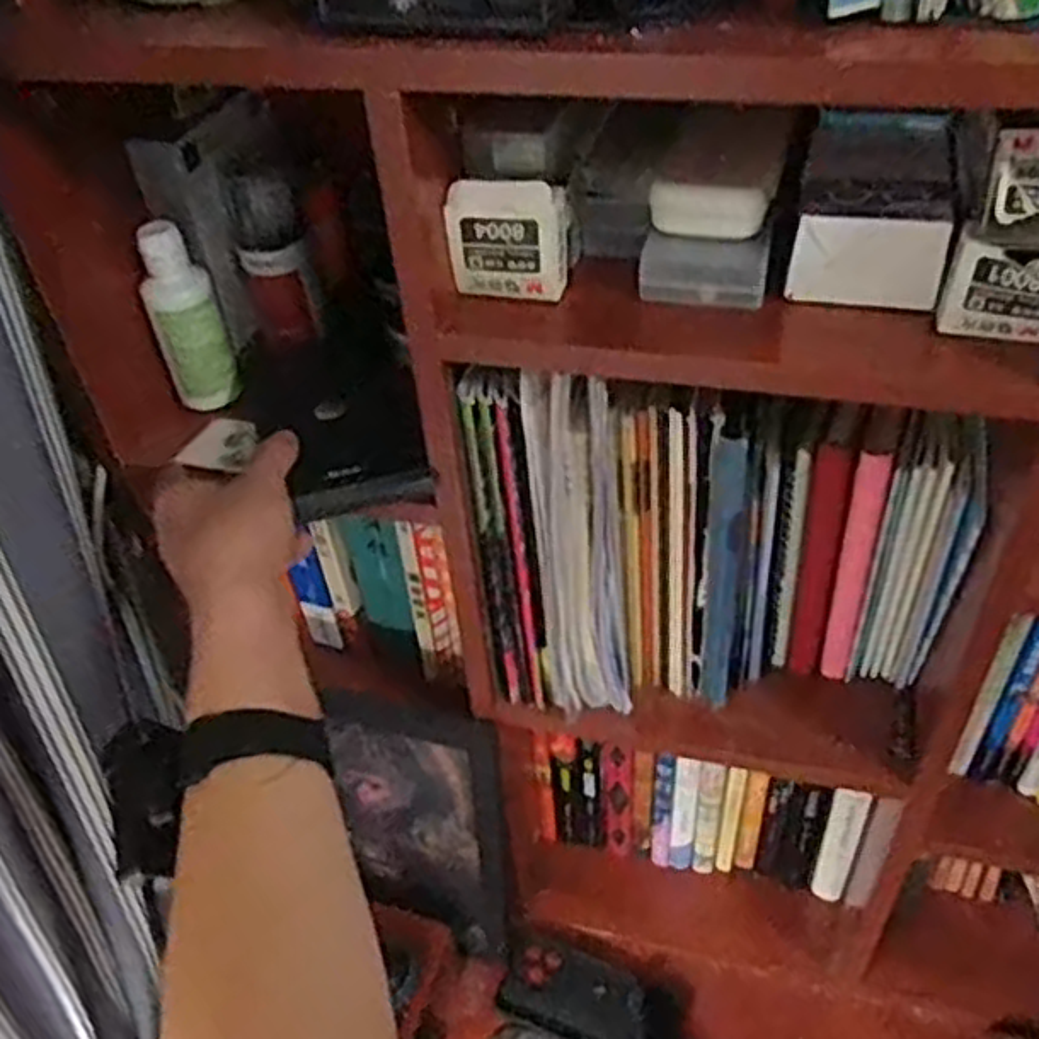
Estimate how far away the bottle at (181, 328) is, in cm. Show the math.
Opposite edges: (153, 219), (215, 410)
True size ≈ 13.1 cm
Apparent size = √((215 - 153)² + (410 - 219)²) = 201 px
Focal length ≈ 970 px
Depth = focal length · true size / apparent size = 970 · 13.1 / 201 = 63.2 cm
